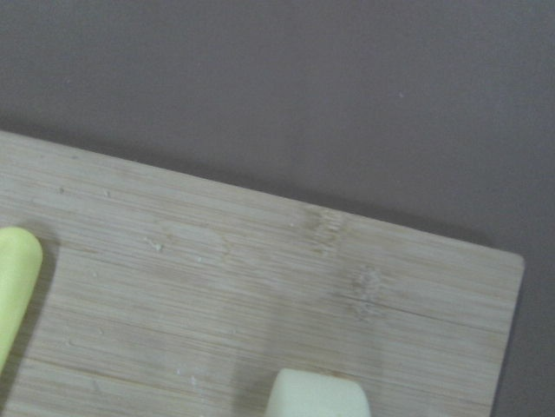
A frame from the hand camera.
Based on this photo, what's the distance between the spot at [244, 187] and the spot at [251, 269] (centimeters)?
3.7 cm
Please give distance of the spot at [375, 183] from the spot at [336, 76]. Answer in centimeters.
5.1 cm
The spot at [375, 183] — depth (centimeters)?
18.1 cm
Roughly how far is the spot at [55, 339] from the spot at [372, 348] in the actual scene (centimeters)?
12.9 cm
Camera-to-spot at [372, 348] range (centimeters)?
16.8 cm
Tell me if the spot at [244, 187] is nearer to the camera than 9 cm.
No
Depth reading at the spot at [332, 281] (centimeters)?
16.7 cm
